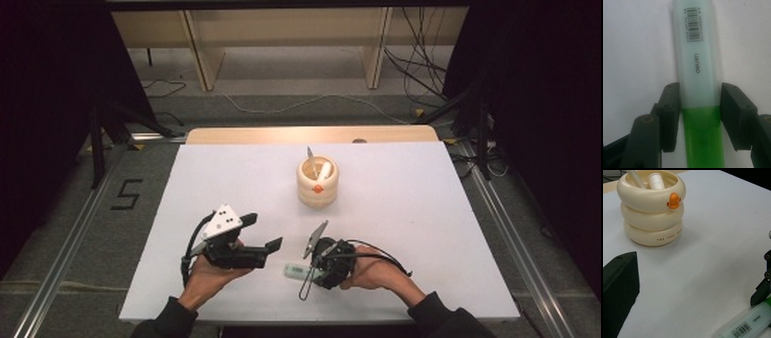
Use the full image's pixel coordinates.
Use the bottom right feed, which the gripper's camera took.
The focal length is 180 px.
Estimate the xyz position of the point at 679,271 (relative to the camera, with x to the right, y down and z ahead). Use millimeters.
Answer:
(-11, 27, 267)

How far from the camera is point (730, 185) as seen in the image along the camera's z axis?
515 millimetres

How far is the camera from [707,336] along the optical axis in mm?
203

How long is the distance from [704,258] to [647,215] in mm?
113

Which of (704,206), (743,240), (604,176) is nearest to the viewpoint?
(743,240)

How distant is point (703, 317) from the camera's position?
21.9 centimetres

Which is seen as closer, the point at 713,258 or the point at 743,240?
the point at 713,258

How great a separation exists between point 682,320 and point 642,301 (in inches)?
2.23

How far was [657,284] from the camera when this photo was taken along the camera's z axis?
0.246 meters

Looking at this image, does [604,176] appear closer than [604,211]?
No

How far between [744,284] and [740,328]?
7.8 cm

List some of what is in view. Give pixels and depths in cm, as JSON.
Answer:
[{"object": "highlighter", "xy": [746, 328], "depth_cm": 19.6}, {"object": "pen", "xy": [629, 170], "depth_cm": 26.1}, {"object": "white cylinder", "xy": [657, 180], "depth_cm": 28.6}]

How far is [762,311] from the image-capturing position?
21.3 centimetres

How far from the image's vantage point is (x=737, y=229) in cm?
35.8

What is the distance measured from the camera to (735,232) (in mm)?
352

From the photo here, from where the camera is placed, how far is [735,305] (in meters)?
0.234

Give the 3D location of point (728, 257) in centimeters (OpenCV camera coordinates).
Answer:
(7.1, 0.5, 29.8)

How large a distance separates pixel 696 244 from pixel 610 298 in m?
0.252
